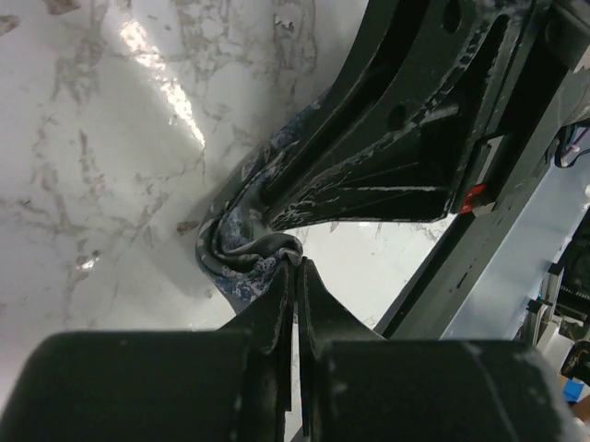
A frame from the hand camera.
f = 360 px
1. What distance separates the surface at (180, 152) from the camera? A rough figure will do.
about 15 centimetres
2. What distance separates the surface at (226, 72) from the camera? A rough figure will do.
about 15 centimetres
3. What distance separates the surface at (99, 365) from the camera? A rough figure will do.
about 3 centimetres
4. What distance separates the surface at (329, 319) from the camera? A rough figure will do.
about 9 centimetres
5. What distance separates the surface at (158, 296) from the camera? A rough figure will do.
about 17 centimetres
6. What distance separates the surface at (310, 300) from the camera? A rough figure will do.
about 10 centimetres
